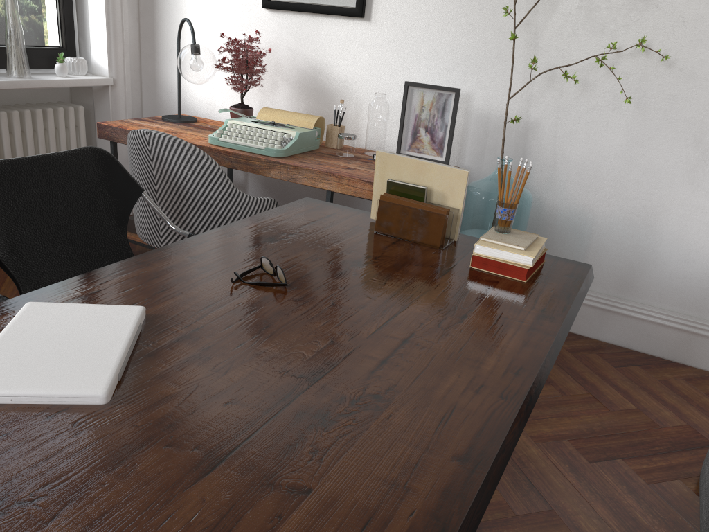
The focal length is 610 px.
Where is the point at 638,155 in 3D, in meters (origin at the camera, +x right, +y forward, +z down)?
(1.29, 2.80, -0.56)

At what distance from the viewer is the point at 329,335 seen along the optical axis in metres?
1.25

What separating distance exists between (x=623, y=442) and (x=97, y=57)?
11.8 ft

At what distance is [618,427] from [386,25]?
7.25 ft

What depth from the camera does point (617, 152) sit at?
112 inches

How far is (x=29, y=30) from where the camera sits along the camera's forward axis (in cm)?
357

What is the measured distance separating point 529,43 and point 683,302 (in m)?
1.42

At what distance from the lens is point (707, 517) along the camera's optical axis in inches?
72.4

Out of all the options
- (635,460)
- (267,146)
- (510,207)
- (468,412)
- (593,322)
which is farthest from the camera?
(593,322)

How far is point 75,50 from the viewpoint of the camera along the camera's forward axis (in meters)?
3.84

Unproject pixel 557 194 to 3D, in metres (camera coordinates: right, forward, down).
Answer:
(1.00, 3.02, -0.41)

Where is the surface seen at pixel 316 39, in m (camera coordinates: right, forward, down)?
(-0.21, 3.37, -1.31)

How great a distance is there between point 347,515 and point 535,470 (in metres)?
1.49

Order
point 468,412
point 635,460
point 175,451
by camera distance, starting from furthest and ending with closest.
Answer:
point 635,460, point 468,412, point 175,451

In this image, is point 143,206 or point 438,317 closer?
point 438,317

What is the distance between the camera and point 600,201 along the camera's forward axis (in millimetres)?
2933

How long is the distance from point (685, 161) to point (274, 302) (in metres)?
2.20

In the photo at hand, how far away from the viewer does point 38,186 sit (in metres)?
1.93

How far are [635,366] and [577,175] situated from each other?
3.09 ft

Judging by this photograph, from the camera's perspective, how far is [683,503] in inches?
79.2

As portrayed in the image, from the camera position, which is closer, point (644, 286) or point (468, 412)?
point (468, 412)

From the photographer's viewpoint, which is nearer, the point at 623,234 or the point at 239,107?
the point at 623,234

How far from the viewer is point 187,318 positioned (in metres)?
1.26
